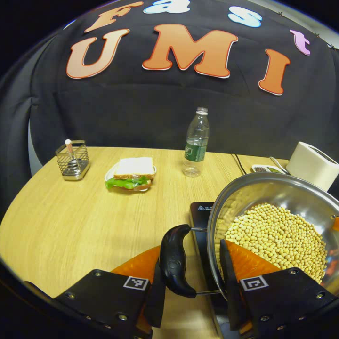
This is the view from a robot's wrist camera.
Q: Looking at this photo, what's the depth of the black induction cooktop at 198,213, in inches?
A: 10.3
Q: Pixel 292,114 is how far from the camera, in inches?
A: 18.5
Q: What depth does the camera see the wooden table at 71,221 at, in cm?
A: 27.3
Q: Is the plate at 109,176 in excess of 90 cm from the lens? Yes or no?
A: No.
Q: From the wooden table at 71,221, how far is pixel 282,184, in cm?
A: 44.3
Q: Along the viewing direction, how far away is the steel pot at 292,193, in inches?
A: 8.0
